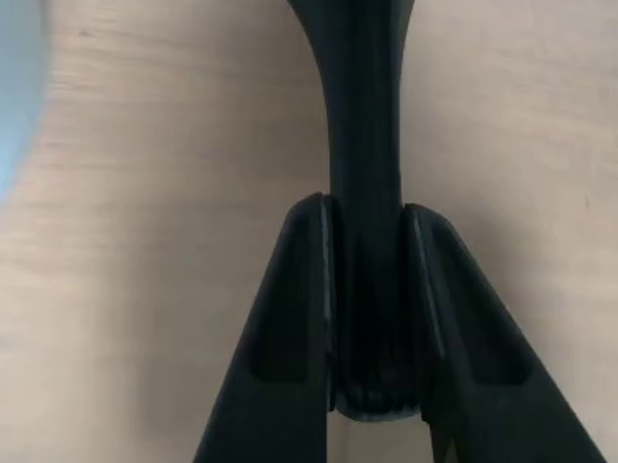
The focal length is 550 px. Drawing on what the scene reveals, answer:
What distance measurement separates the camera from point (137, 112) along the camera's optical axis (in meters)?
0.187

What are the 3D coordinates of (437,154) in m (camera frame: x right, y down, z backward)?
(0.044, -0.027, -0.188)

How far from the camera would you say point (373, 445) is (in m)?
0.149

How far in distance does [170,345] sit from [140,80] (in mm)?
91

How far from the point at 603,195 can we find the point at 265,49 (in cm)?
12.5

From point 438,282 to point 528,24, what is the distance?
0.465 ft

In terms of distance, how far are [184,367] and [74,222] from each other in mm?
59

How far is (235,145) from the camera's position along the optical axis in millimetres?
185

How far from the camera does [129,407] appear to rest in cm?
15.9

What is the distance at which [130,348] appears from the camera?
164mm

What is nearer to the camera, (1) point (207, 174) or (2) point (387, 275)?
(2) point (387, 275)

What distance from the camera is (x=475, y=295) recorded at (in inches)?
4.12

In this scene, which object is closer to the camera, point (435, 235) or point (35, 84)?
point (435, 235)

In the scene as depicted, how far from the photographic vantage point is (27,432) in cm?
15.7

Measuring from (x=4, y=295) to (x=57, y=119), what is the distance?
0.195ft

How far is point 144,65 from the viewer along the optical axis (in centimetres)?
19.0

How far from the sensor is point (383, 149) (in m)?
0.128

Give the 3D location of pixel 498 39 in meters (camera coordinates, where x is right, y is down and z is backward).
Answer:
(0.071, -0.072, -0.201)

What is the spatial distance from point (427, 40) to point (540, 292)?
100 millimetres

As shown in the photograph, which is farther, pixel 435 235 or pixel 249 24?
pixel 249 24

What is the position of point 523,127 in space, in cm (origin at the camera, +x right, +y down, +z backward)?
(7.6, -3.7, -19.2)
